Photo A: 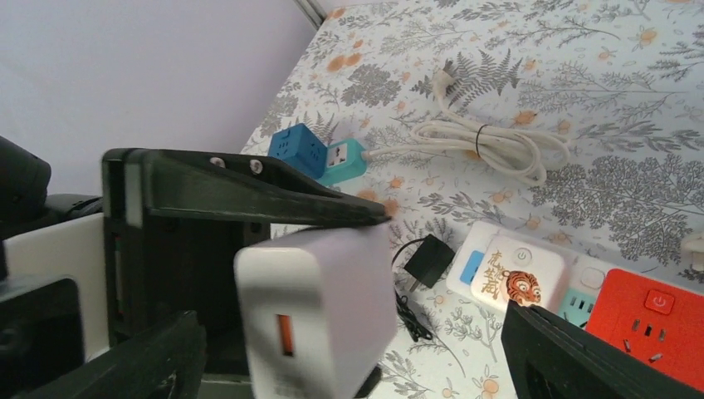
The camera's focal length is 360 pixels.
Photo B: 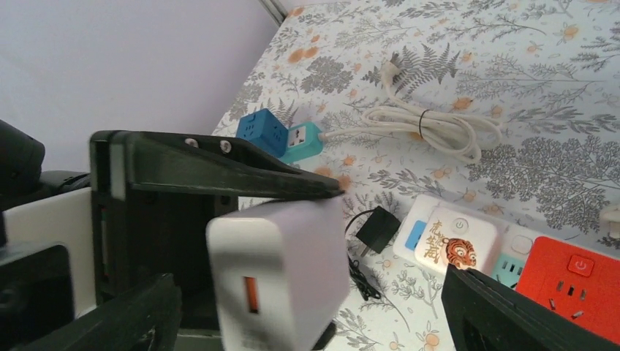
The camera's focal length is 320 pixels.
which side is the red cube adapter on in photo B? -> right
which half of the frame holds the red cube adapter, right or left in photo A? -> right
